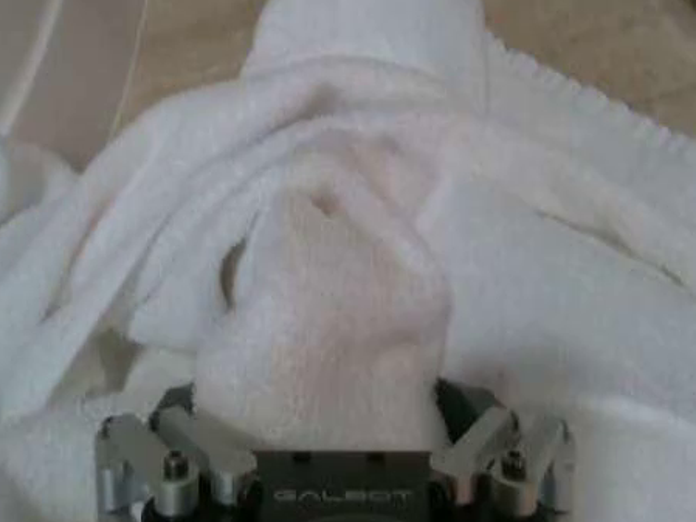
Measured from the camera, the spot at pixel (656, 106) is 0.285 meters away.
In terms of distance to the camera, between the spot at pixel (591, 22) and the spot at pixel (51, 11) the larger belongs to the spot at pixel (51, 11).
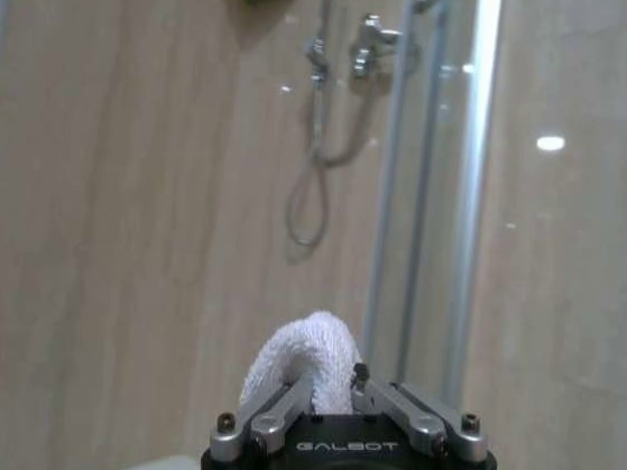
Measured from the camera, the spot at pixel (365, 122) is 1.053 meters away.
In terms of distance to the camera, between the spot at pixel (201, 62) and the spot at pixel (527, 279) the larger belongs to the spot at pixel (201, 62).
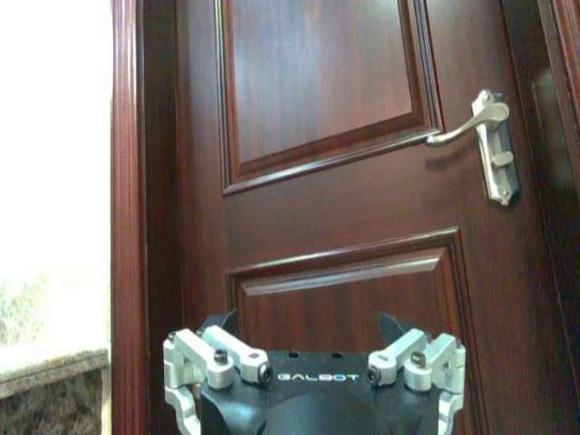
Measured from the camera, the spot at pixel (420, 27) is 0.558 meters away.
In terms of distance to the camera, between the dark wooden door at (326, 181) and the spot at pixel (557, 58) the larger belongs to the dark wooden door at (326, 181).
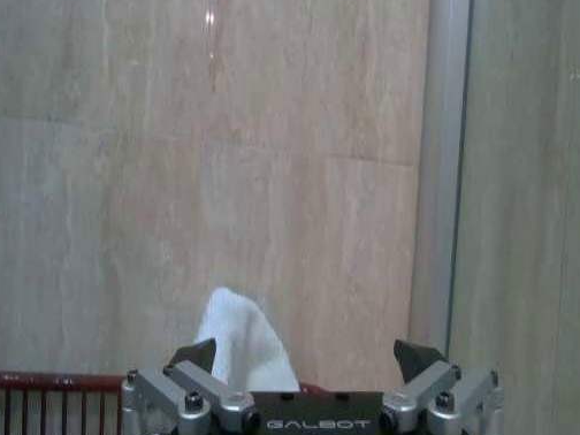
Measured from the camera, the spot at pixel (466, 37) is 0.425 meters away.
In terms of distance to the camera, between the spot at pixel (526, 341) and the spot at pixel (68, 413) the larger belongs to the spot at pixel (526, 341).
